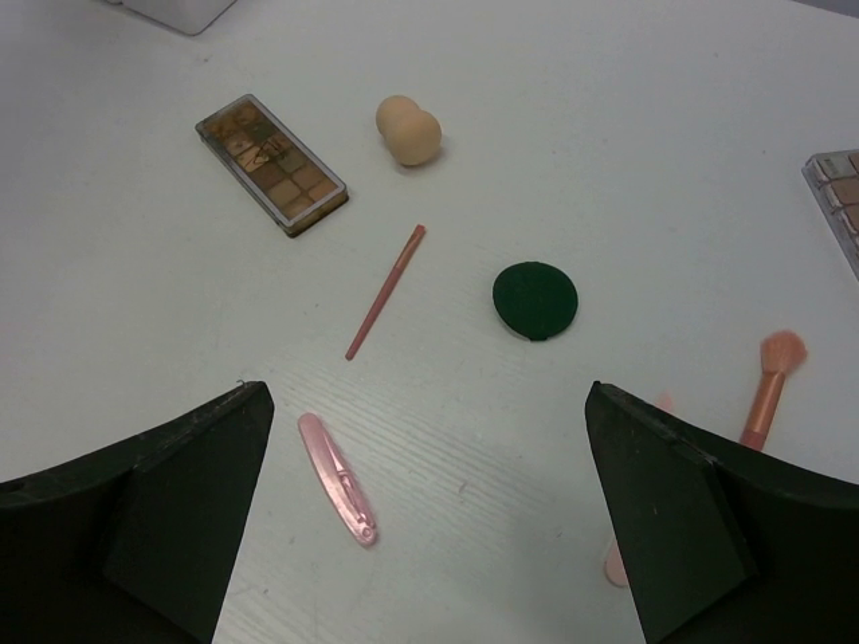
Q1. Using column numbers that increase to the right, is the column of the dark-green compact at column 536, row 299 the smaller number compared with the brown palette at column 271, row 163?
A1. No

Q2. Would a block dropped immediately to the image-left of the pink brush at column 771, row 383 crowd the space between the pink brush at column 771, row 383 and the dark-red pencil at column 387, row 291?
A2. Yes

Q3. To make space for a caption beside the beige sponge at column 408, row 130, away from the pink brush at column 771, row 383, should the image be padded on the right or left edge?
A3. Left

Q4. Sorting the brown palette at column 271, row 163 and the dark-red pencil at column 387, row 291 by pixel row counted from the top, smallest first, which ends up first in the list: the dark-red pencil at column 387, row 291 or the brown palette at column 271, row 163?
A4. The brown palette

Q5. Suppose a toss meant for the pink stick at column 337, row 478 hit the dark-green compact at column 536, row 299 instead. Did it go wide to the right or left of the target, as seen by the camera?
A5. Right

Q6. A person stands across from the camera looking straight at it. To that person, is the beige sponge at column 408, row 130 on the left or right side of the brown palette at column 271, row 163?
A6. Left

